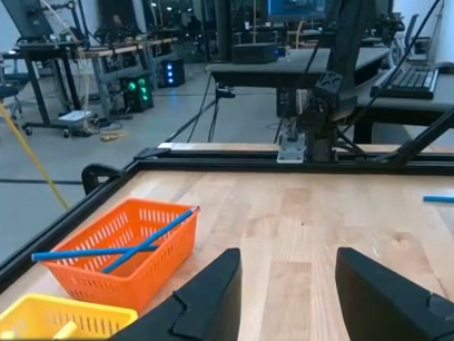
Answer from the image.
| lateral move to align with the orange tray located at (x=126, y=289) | 13.7 cm to the left |
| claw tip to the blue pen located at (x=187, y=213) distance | 35.0 cm |
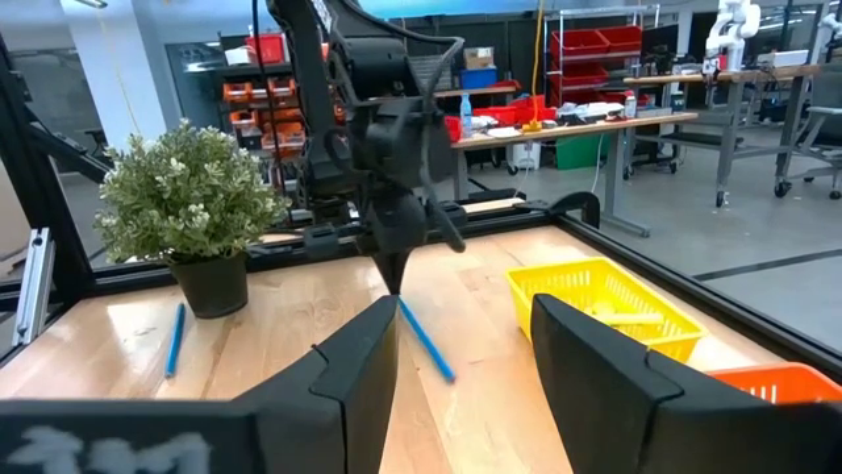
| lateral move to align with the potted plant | 24.7 cm to the left |
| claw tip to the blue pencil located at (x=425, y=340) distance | 32.7 cm |
